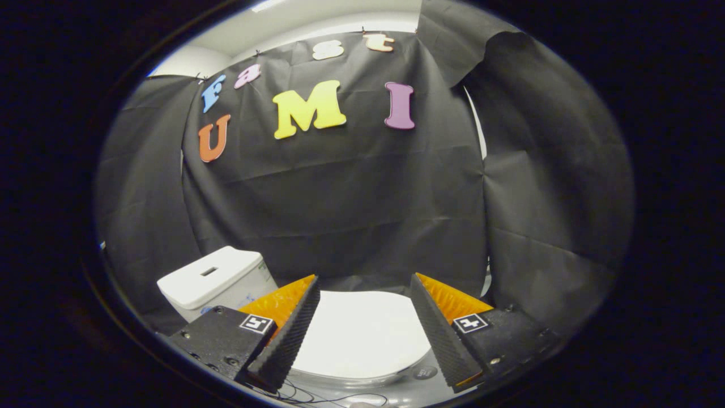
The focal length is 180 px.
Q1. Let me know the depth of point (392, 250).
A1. 1021 mm.

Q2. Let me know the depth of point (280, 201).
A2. 909 mm.

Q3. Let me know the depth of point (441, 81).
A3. 644 mm.

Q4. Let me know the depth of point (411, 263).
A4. 1006 mm.

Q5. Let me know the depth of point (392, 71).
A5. 700 mm.

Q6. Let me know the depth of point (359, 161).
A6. 864 mm.

